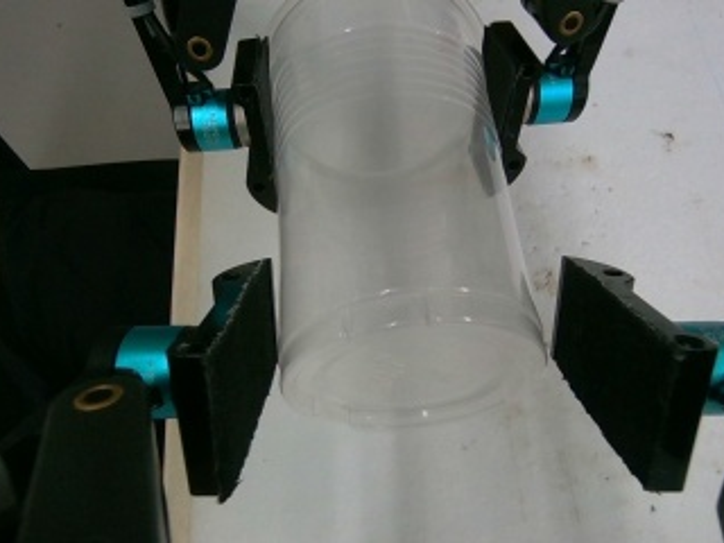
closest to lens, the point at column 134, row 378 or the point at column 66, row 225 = the point at column 134, row 378
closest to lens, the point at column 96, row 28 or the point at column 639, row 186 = the point at column 639, row 186
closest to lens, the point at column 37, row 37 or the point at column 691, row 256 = the point at column 691, row 256
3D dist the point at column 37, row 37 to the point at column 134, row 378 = 1.376 m
